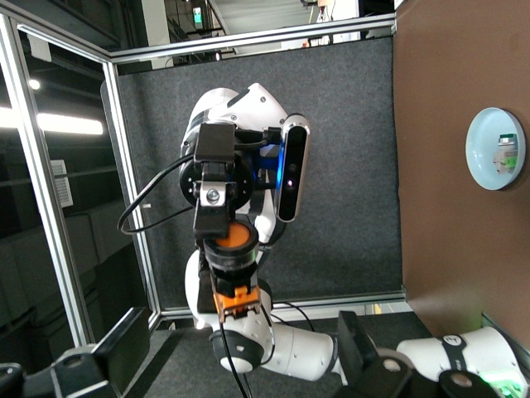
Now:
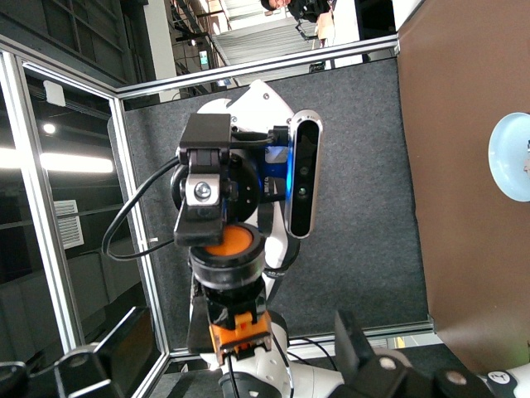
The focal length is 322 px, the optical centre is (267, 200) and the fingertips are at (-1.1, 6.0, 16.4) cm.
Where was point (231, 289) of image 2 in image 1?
[233, 270]
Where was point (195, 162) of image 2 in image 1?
[207, 171]
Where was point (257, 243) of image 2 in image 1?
[254, 238]
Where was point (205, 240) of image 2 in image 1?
[216, 235]
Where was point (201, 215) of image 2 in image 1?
[211, 213]
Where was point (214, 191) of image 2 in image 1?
[221, 196]
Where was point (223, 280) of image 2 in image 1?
[228, 264]
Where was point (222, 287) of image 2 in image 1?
[226, 269]
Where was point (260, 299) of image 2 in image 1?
[253, 276]
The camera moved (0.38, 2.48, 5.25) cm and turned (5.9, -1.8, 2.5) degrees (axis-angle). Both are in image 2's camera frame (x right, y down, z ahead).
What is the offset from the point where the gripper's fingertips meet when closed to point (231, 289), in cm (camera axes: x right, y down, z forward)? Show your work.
Same point in image 1: (233, 270)
Lens distortion: small, but the parallax is too slight for a reliable depth
Depth ≈ 15.6 cm
Right of the camera = (x - centre x) · depth / focal length = (231 - 267) · 15.6 / 322 = -1.7 cm
Down from the camera = (y - centre y) · depth / focal length = (289 - 200) · 15.6 / 322 = 4.3 cm
From the fingertips = (right, down, depth) - fingertips = (-1.7, 4.3, 15.6) - (-1.1, 6.0, 16.4) = (-0.6, -1.7, -0.8) cm
Would the fingertips close on that exact spot? maybe
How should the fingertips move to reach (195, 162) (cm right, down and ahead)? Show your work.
Same point in image 1: (207, 171)
Lens distortion: small
With the camera's turn undone = (207, 171) rotated by (-5.9, 1.8, -2.5) degrees = (217, 207)
Parallax in y = 207 - 162 = 45 px
Pixels from centre = 207 - 200 = 7 px
Depth = (focal length · move down - pixels from centre · move ahead) / parallax = (322 · 2.48 - 7 · 5.25) / 45 = (798.56 - 36.75) / 45 = 761.81 / 45 = 16.9 cm
Right of the camera = (x - centre x) · depth / focal length = (195 - 267) · 16.9 / 322 = -3.8 cm
Down from the camera = (y - centre y) · depth / focal length = (162 - 200) · 16.9 / 322 = -2.0 cm
From the fingertips = (right, down, depth) - fingertips = (-3.8, -2.0, 16.9) - (-1.1, 6.0, 16.4) = (-2.7, -8.0, 0.5) cm
Would the fingertips close on that exact spot? no
